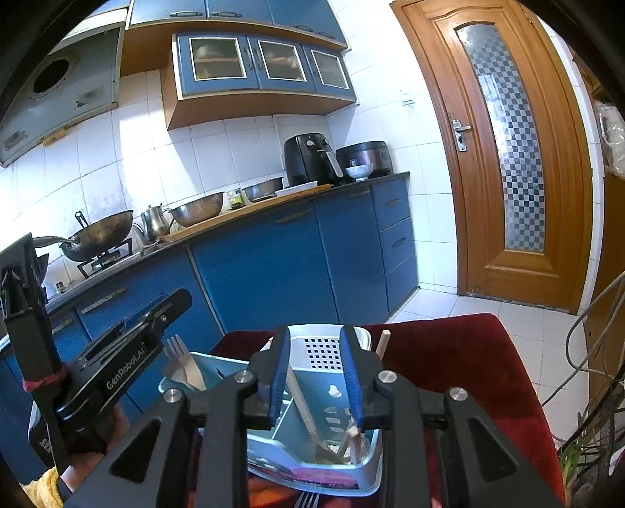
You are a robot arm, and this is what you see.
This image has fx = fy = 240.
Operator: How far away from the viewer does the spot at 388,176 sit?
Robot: 113.7 centimeters
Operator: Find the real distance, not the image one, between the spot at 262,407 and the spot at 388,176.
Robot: 126.5 centimeters
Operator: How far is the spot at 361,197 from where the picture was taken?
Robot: 104.6 centimeters
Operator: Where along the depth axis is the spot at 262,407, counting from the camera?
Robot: 6.6 centimeters
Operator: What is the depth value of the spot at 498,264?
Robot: 107.6 centimeters
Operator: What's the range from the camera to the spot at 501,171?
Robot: 87.3 centimeters
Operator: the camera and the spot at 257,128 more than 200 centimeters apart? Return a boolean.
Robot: False
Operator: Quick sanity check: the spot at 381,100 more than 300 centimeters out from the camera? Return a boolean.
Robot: False
